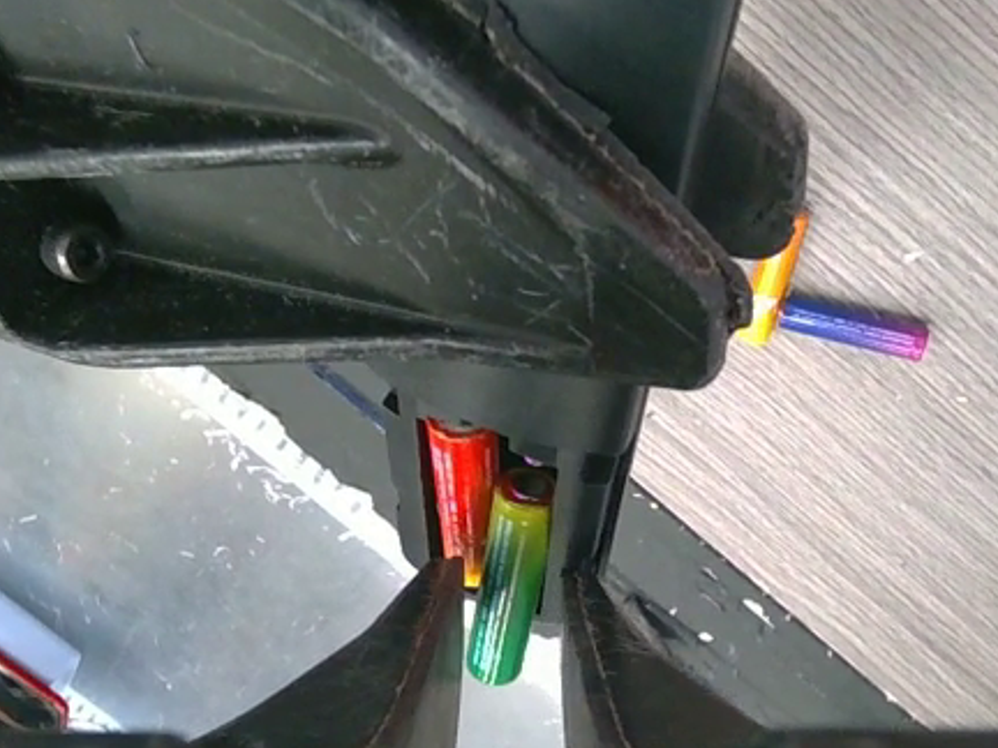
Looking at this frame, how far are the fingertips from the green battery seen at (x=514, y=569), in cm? That's about 1.0 centimeters.
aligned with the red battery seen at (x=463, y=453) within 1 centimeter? no
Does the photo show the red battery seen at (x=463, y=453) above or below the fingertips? In the photo, the red battery seen at (x=463, y=453) is above the fingertips.
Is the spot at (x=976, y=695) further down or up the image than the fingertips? The spot at (x=976, y=695) is further down in the image.
